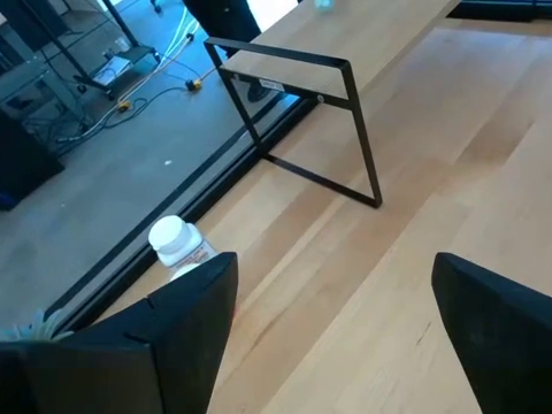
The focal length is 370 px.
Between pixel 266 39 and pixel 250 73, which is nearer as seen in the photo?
pixel 250 73

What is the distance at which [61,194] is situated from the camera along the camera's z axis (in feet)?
7.905

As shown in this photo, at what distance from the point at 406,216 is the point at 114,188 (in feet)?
7.028

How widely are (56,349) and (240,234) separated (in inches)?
16.77

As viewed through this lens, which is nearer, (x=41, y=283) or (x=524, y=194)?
(x=524, y=194)

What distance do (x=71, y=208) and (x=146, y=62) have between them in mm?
1639

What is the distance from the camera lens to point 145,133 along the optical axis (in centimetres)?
254.2

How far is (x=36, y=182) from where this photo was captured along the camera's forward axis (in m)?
2.619

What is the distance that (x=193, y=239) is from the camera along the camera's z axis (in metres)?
0.401

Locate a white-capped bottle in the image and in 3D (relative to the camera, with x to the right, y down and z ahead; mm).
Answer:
(178, 244), at (-99, 38, 390)

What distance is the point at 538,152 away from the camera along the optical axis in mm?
386

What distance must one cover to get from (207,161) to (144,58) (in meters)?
1.767

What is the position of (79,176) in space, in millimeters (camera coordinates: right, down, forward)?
(-1262, -197, 2480)

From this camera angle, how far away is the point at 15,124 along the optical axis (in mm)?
2492

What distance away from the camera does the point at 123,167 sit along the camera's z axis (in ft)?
7.743

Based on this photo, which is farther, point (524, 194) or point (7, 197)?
point (7, 197)

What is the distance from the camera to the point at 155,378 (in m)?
0.063

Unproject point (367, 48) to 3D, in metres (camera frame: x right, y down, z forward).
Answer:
(0.090, -0.155, 0.359)
